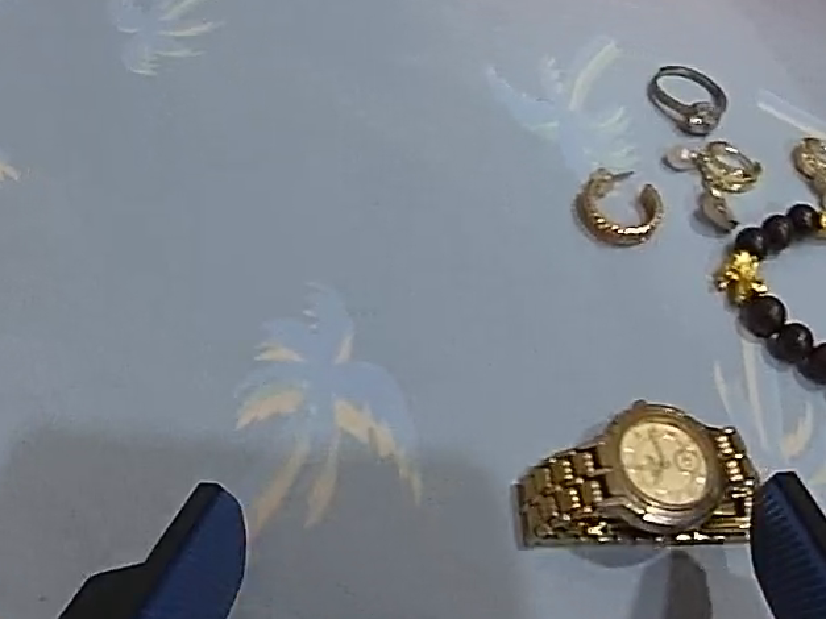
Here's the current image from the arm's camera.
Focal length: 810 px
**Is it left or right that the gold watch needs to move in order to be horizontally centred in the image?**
Left.

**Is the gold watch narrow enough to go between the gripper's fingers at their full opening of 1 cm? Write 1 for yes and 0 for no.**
0

